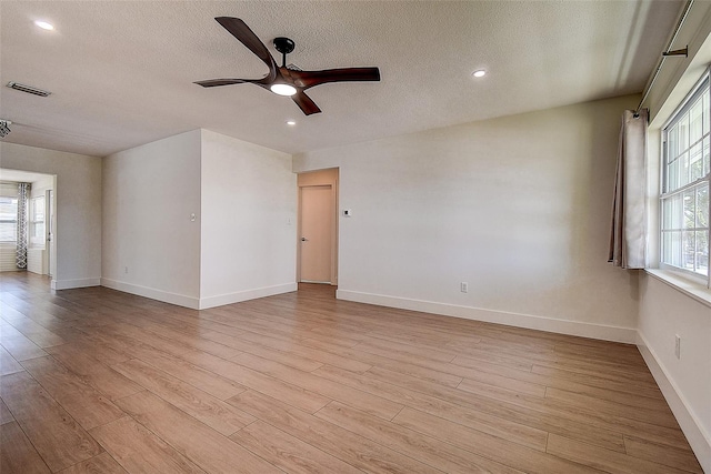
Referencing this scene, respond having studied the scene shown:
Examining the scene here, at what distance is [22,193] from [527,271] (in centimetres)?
1170

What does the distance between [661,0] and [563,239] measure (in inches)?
87.7

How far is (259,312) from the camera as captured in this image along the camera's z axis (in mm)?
4227

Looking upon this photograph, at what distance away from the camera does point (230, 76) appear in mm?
2807

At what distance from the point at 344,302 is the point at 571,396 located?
3273mm

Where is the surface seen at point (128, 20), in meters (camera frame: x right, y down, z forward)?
(-1.52, -1.44, 2.05)

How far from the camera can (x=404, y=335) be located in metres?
3.34

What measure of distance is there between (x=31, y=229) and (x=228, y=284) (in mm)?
7538

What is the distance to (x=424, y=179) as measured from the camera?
4.36m

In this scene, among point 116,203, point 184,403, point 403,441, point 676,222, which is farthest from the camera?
point 116,203

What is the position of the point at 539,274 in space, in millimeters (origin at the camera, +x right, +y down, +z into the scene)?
(2137, 439, 3578)

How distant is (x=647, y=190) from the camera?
2.84 meters

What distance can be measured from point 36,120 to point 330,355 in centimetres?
485

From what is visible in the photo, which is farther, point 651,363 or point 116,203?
point 116,203

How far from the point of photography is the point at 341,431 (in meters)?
1.72

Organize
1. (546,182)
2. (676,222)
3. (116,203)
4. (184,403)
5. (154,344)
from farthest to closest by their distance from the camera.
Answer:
(116,203)
(546,182)
(154,344)
(676,222)
(184,403)

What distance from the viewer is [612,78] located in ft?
9.07

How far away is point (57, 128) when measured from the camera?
432cm

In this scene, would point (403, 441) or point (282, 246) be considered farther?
point (282, 246)

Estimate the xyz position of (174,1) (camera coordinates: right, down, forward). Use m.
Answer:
(-1.11, -1.44, 1.88)

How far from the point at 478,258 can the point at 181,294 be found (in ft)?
14.0

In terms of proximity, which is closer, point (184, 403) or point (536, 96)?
point (184, 403)

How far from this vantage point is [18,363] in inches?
99.6
